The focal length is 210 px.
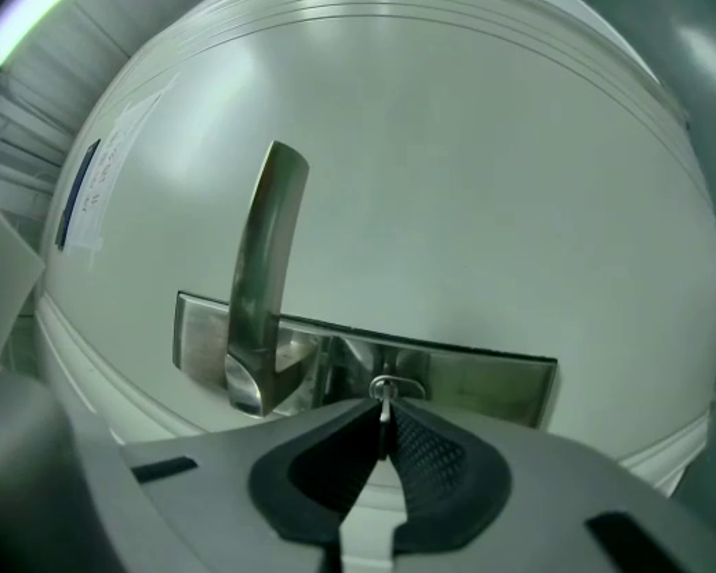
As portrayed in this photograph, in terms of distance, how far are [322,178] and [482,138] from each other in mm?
141

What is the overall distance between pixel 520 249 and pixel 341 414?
16.3cm

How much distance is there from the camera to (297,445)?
0.056 meters

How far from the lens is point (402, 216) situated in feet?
0.472

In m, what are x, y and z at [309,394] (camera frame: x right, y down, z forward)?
(-0.034, 0.072, 0.131)

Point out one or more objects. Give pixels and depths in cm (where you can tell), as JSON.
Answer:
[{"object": "small metal key", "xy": [382, 399]}, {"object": "handle", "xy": [261, 272], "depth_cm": 8.9}, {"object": "plate", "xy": [487, 377], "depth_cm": 11.8}]

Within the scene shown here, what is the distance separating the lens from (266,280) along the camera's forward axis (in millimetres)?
92

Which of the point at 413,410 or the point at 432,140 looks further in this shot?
the point at 432,140

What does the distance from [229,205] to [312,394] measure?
17.0cm

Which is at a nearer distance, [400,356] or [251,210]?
[251,210]

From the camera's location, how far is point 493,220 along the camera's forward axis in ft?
0.437

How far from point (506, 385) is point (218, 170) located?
310mm

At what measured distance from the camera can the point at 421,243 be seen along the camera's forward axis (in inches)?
5.51

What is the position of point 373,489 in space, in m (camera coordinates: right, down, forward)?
(0.007, 0.169, 0.130)

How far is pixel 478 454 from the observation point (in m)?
0.043

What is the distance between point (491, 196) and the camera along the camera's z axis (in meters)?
0.135

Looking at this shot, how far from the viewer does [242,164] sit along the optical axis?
0.561ft
